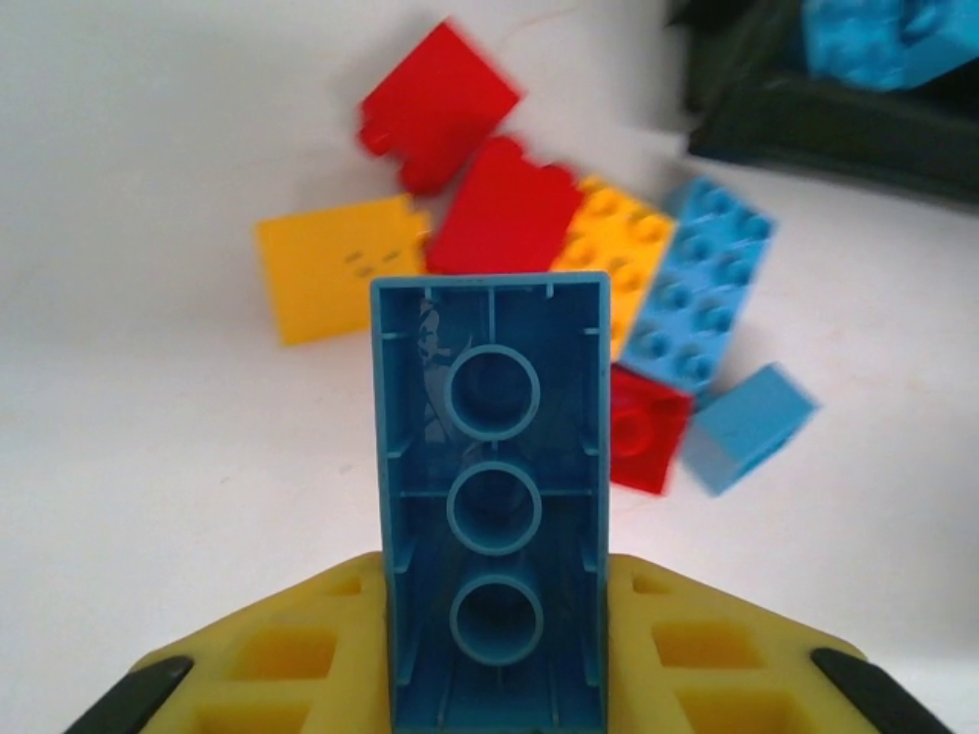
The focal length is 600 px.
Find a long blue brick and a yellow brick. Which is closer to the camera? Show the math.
Long blue brick: pixel (491, 366), depth ≈ 8.4 cm
Yellow brick: pixel (321, 256), depth ≈ 14.7 cm
Comparison: 8.4 < 14.7
Closer: long blue brick
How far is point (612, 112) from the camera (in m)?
0.198
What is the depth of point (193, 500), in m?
0.171
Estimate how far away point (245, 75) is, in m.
0.174
